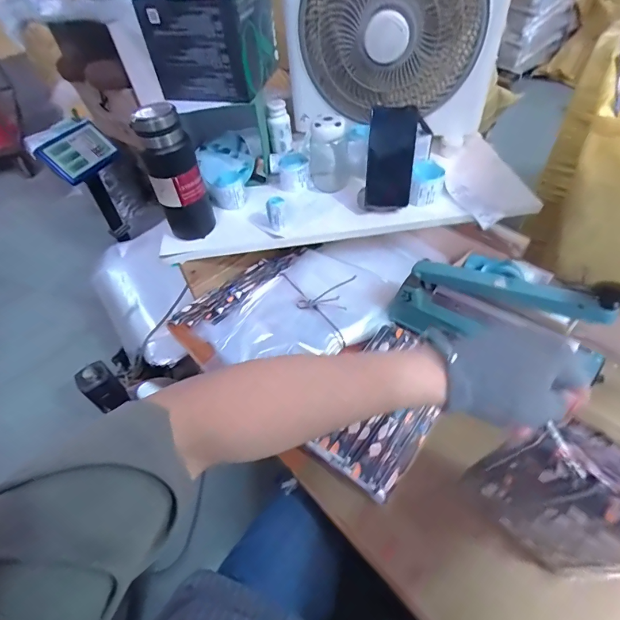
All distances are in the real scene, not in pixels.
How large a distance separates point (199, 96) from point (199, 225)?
0.234 metres

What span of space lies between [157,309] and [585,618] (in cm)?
121.1

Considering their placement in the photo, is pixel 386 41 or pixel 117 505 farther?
pixel 386 41

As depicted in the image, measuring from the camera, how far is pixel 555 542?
1.260 feet

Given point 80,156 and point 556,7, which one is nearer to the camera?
point 80,156

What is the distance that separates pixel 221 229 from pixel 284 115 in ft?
0.965

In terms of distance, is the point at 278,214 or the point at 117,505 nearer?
the point at 117,505

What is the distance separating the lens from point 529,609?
49.6cm

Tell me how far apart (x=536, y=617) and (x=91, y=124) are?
1.770 meters

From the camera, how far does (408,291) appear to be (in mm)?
644

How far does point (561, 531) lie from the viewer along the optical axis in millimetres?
358

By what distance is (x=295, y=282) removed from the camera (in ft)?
2.419

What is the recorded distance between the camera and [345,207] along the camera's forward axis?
0.725m

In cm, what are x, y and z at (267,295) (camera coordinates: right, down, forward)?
(-7.9, -2.7, 72.1)

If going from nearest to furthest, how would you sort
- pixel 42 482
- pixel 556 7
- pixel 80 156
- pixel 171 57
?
pixel 42 482, pixel 171 57, pixel 80 156, pixel 556 7

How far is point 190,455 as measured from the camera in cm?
27.7

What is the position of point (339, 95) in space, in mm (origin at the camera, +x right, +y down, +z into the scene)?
(61, -448, 813)

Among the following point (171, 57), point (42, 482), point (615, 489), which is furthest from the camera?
point (171, 57)

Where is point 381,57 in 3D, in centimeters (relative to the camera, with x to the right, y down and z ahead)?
(13.0, -46.2, 71.3)

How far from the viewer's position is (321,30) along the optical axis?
72.8cm

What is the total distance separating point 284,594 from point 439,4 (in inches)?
36.87

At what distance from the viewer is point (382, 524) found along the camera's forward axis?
21.43 inches

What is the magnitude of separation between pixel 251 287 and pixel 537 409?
22.13 inches
